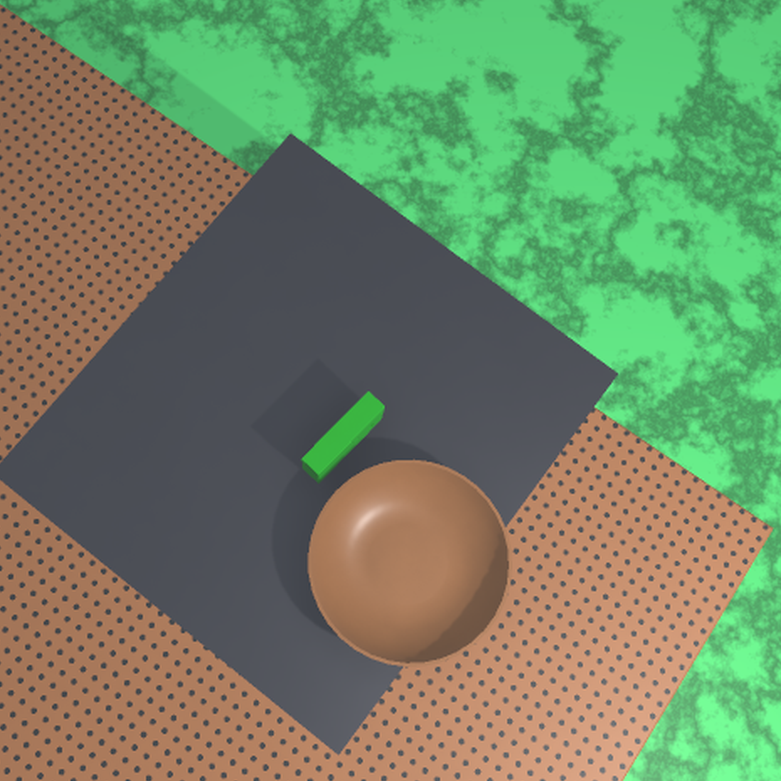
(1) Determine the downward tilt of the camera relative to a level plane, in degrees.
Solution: Approximately 76°.
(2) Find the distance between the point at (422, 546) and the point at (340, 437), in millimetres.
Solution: Approximately 130 mm.
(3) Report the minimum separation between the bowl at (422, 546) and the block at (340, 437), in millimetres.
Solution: Approximately 19 mm.
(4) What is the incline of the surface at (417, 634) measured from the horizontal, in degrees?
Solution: Approximately 34°.
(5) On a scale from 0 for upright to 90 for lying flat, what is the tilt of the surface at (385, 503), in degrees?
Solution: Approximately 60°.
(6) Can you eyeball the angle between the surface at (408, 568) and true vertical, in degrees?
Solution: Approximately 90°.
